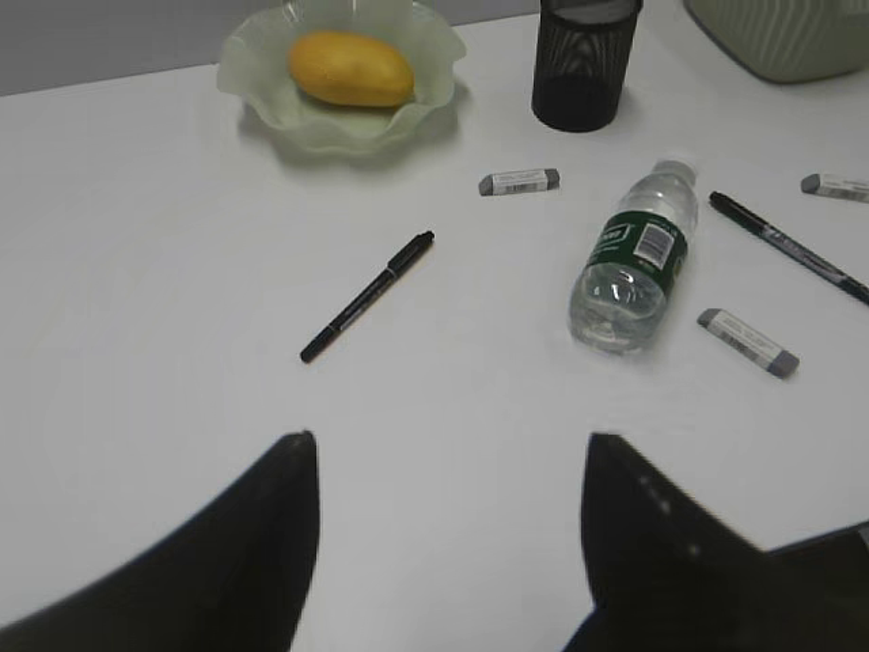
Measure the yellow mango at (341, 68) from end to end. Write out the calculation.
Real size ≈ 11.3 cm
Edges: (287, 65), (412, 73)
Size in the image = √((412 − 287)² + (73 − 65)²) = 125 px
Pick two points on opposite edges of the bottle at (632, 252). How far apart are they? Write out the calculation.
Real size ≈ 5.5 cm
Edges: (600, 236), (677, 274)
Size in the image = √((677 − 600)² + (274 − 236)²) = 86 px
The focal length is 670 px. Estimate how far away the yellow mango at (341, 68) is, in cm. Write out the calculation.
Distance = focal length × real size ÷ size in the image = 670 × 11.3 ÷ 125 = 60.6 cm
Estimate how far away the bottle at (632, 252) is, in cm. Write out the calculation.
Distance = focal length × real size ÷ size in the image = 670 × 5.5 ÷ 86 = 42.8 cm
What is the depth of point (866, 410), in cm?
41.9
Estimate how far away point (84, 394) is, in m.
0.44
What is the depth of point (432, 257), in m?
0.51
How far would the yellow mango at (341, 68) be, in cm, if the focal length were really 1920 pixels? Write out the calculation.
Distance = focal length × real size ÷ size in the image = 1920 × 11.3 ÷ 125 = 173.6 cm
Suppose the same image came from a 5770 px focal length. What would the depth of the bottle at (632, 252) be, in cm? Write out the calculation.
Distance = focal length × real size ÷ size in the image = 5770 × 5.5 ÷ 86 = 369.0 cm
